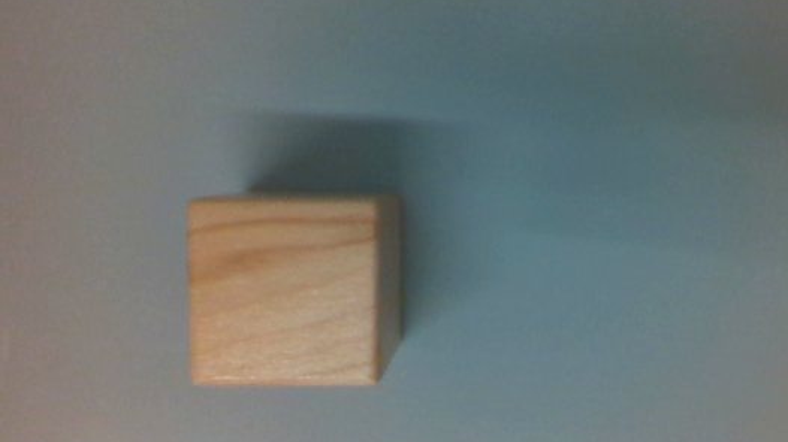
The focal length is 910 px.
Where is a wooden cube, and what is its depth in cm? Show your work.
Position in the image: (293, 276)
Edge pixels: (190, 290), (399, 290)
Apparent size = 399 - 190 = 209 px
True size ~ 5.2 cm
Depth = focal length * true size / apparent size = 910 * 5.2 / 209 = 22.6 cm
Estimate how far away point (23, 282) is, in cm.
25.6
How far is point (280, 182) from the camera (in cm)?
25.4
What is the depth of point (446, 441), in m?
0.256
